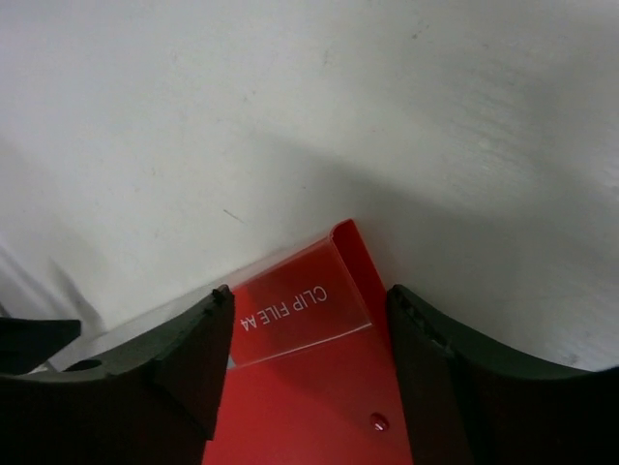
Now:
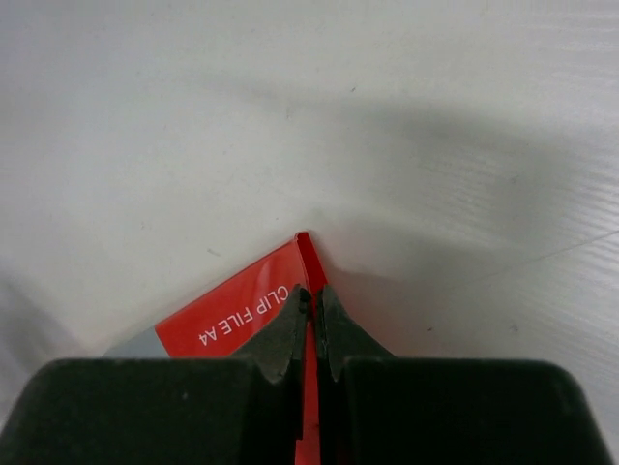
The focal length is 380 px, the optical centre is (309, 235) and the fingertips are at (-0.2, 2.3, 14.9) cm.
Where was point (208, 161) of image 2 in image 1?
[224, 106]
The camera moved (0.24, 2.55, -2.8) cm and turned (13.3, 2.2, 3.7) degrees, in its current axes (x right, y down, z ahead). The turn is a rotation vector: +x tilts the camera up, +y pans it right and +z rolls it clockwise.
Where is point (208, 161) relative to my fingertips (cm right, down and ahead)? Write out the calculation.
Match in image 1: (224, 106)
Lens distortion: small
With the camera's turn undone = (224, 106) rotated by (-13.3, -2.2, -3.7) degrees = (208, 204)
Parallax in y = 204 - 161 = 43 px
Pixels from centre = 204 - 235 = -31 px
Depth = (focal length × move down - pixels from centre × move ahead) / parallax = (380 × 2.55 - (-31) × (-2.8)) / 43 = (969 - 86.8) / 43 = 882.2 / 43 = 20.5 cm
Right of the camera = (x - centre x) × depth / focal length = (208 - 309) × 20.5 / 380 = -5.4 cm
Down from the camera = (y - centre y) × depth / focal length = (161 - 235) × 20.5 / 380 = -4.0 cm
Offset = (right, down, depth) - fingertips = (-5.4, -4.0, 20.5) - (-0.2, 2.3, 14.9) = (-5.2, -6.3, 5.6) cm
Between the fingers? no
